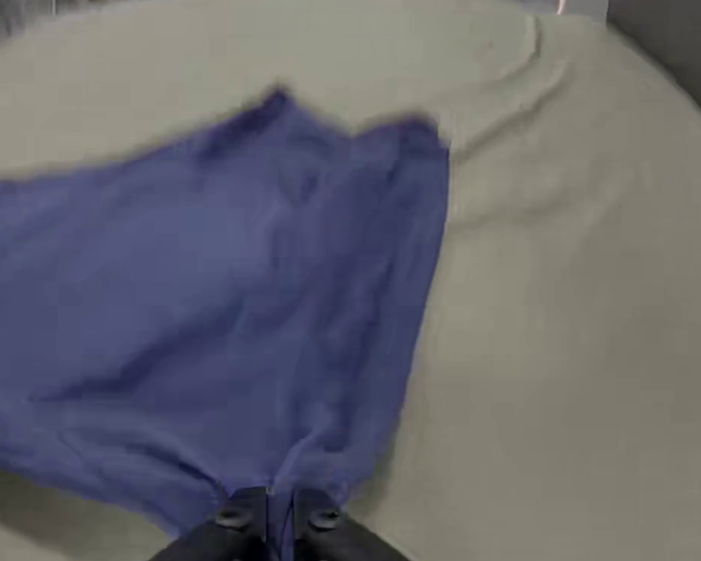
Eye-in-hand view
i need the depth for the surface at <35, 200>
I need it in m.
~0.34m
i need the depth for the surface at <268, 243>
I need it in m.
~0.31m
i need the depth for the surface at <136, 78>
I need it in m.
~0.58m
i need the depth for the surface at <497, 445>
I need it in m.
~0.24m
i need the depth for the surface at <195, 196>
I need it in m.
~0.35m
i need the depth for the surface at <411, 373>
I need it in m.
~0.26m
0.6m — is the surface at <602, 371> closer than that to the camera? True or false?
true
